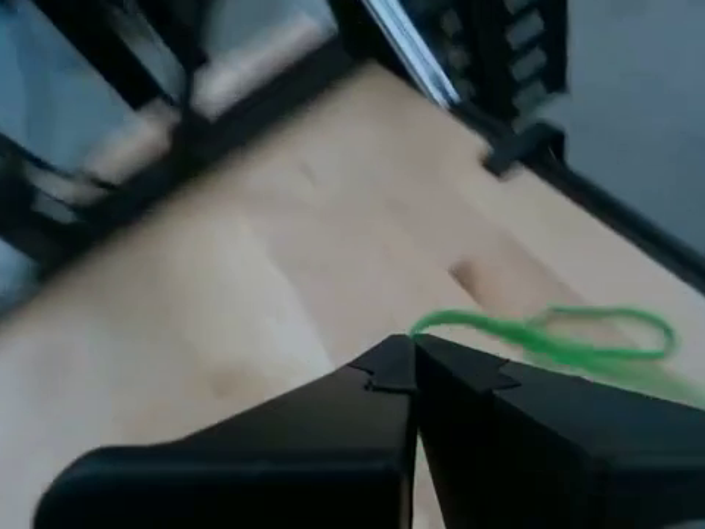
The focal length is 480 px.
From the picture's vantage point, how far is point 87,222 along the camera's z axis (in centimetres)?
44.8

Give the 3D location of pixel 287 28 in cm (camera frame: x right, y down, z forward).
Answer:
(-7.2, -25.9, 52.4)

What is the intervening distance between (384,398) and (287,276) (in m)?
0.288

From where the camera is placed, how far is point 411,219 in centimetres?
33.5

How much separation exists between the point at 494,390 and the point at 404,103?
0.378m

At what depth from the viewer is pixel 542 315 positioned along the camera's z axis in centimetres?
26.3

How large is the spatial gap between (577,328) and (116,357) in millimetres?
323

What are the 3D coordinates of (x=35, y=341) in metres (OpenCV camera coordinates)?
(-0.271, 0.066, 0.409)

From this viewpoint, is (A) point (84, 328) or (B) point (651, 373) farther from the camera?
(A) point (84, 328)

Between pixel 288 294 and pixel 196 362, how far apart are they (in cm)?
8.0

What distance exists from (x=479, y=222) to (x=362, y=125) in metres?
0.156

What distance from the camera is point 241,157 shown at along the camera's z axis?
0.449 m

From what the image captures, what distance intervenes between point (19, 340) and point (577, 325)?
44.6cm

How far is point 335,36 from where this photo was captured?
47.3cm

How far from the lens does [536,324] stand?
26.2 centimetres

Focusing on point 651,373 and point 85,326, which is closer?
point 651,373

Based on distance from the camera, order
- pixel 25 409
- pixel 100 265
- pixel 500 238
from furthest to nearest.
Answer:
pixel 100 265 → pixel 25 409 → pixel 500 238

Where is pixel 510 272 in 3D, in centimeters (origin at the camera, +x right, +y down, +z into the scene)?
(9.5, 0.5, 28.5)

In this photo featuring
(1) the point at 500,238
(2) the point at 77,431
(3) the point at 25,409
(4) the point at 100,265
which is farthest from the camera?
(4) the point at 100,265

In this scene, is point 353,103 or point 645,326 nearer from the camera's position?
point 645,326

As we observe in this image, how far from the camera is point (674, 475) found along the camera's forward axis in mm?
41

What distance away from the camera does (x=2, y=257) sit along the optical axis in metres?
0.461

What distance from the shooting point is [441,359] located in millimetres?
84
